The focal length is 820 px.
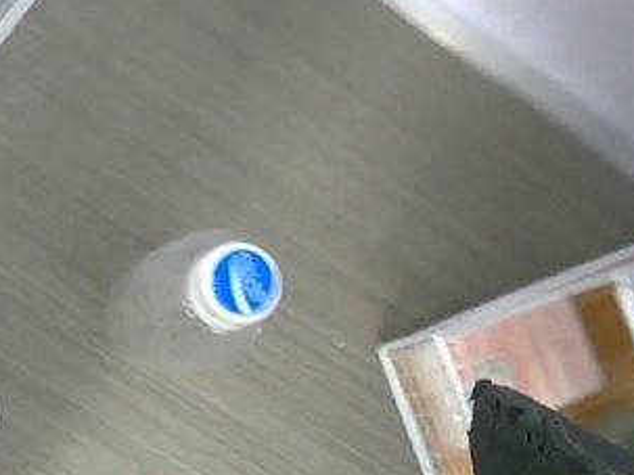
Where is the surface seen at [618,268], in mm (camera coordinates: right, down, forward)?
(114, 12, 323)

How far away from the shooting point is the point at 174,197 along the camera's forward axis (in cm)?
51.8

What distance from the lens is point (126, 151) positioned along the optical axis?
0.515 metres

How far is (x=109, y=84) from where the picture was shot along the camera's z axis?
1.715 ft

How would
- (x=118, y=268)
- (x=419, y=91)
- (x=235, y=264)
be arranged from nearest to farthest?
(x=235, y=264), (x=118, y=268), (x=419, y=91)

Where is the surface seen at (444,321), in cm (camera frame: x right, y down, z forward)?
(8.4, 5.6, 55.5)

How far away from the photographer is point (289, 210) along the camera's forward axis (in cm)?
54.0

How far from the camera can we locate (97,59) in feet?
1.720

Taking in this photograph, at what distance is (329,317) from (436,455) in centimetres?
11.1

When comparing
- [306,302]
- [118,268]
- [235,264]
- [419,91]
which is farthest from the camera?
[419,91]

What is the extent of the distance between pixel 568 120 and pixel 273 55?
0.734 ft

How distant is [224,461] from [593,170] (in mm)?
341

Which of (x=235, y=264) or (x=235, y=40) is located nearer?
(x=235, y=264)

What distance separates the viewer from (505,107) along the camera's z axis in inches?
24.01

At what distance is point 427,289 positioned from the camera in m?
0.557

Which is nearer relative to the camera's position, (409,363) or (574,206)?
(409,363)

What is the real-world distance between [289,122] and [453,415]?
8.54 inches

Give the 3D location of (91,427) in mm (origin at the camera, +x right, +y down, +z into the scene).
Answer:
(-133, 112, 468)

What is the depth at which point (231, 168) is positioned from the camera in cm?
53.4

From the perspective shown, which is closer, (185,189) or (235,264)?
(235,264)

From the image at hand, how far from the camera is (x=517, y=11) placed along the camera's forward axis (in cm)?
58.9

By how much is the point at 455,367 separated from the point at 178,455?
0.176 metres

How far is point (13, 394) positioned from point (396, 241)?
0.264 metres
